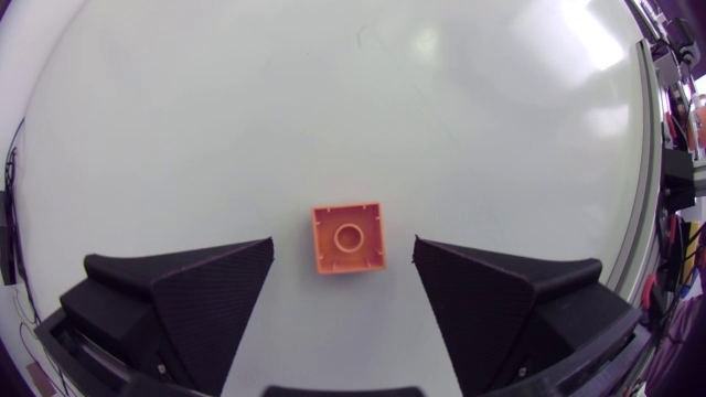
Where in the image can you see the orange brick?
(350, 236)

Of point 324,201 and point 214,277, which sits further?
point 324,201

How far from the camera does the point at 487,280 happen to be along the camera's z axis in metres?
0.061

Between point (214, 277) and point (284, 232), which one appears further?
point (284, 232)

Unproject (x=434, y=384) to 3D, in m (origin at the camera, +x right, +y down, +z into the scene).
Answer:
(0.063, 0.140, 0.120)

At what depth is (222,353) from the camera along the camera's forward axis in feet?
0.216

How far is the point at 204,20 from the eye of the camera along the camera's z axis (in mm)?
150

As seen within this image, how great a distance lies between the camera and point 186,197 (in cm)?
13.6

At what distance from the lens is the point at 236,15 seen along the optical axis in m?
0.149

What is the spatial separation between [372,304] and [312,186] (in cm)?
7.5

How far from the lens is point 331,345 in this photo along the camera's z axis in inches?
4.94

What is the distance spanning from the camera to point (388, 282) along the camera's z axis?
129 millimetres

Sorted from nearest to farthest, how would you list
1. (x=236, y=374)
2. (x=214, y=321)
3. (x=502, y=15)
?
(x=214, y=321), (x=236, y=374), (x=502, y=15)

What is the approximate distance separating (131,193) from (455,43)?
0.258m

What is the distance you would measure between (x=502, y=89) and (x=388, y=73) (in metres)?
0.083

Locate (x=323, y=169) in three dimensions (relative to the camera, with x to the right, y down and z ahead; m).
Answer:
(-0.010, -0.006, 0.136)

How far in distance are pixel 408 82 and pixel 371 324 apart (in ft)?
0.479

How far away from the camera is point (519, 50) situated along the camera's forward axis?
0.473 ft
